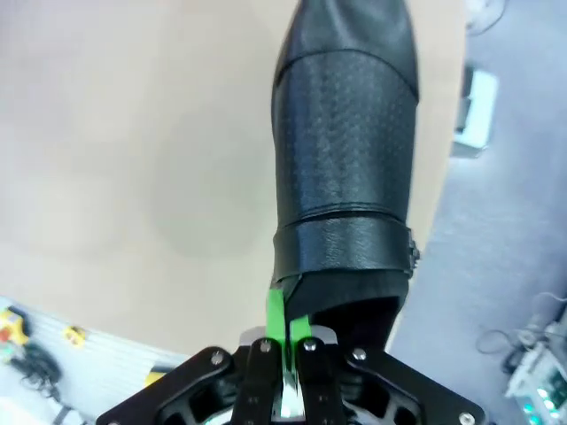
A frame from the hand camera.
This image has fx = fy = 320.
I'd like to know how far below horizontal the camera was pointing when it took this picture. 69 degrees
